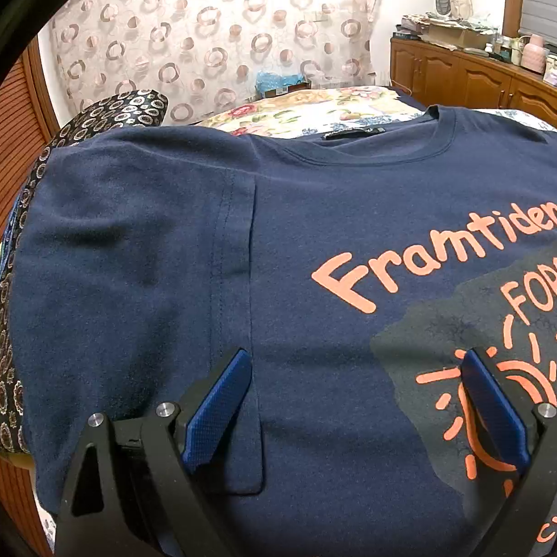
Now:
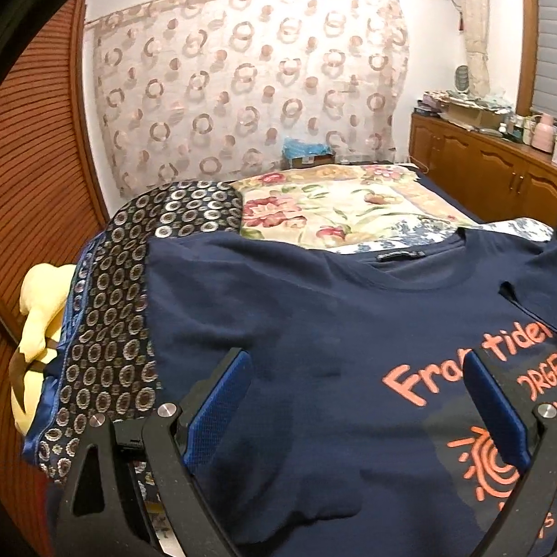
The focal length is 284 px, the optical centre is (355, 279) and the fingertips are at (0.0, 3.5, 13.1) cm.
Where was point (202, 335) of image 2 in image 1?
[64, 231]
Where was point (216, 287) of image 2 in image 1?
[90, 174]
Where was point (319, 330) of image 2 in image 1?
[225, 215]
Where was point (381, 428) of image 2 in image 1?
[307, 350]
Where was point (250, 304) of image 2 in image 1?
[133, 189]
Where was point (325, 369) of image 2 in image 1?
[229, 265]
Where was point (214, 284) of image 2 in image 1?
[89, 172]
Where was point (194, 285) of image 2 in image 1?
[69, 178]
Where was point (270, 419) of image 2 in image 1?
[140, 338]
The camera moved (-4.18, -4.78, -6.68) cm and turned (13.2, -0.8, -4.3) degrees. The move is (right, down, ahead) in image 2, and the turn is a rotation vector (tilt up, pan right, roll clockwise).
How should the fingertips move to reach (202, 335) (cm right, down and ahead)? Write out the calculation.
Match in image 1: (64, 231)
Lens distortion: too large to triangulate
Estimated depth: about 14.7 cm
Right of the camera: about -9.0 cm
Down from the camera: about 3.3 cm
Offset = (right, down, depth) - fingertips = (-9.0, 3.3, 14.7) - (0.0, 3.5, 13.1) = (-9.0, -0.2, 1.6) cm
Between the fingers? no
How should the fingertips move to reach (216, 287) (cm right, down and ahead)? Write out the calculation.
Match in image 1: (90, 174)
Lens distortion: too large to triangulate
Estimated depth: about 17.2 cm
Right of the camera: about -9.2 cm
Down from the camera: about 0.6 cm
Offset = (right, down, depth) - fingertips = (-9.2, 0.6, 17.2) - (0.0, 3.5, 13.1) = (-9.2, -2.9, 4.1) cm
Between the fingers? no
